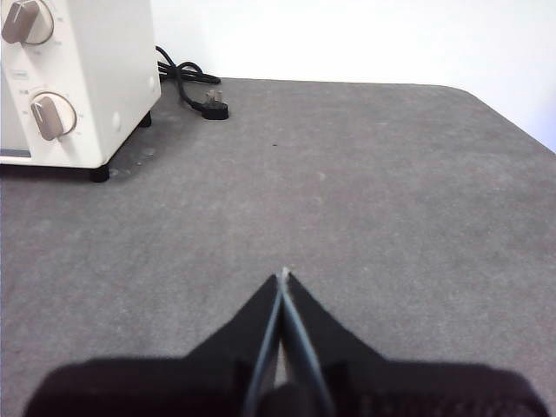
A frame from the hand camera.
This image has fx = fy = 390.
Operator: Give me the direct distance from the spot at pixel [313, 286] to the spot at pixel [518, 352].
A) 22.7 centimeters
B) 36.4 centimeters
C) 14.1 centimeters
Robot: C) 14.1 centimeters
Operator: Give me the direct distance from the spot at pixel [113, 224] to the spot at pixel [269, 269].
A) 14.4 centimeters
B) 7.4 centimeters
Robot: A) 14.4 centimeters
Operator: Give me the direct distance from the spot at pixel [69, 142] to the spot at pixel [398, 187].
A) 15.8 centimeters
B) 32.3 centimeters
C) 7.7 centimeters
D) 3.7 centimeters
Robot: B) 32.3 centimeters
